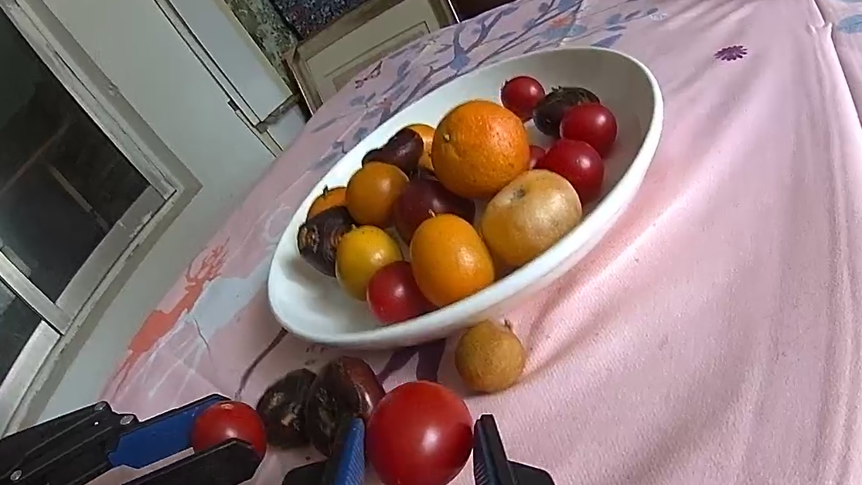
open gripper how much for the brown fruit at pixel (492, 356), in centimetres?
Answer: approx. 2.6 centimetres
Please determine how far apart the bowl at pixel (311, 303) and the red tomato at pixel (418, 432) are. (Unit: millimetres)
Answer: approx. 166 millimetres
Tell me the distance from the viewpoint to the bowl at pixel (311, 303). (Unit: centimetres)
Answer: approx. 26.7 centimetres
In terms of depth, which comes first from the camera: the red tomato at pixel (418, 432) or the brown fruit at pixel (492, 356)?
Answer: the red tomato
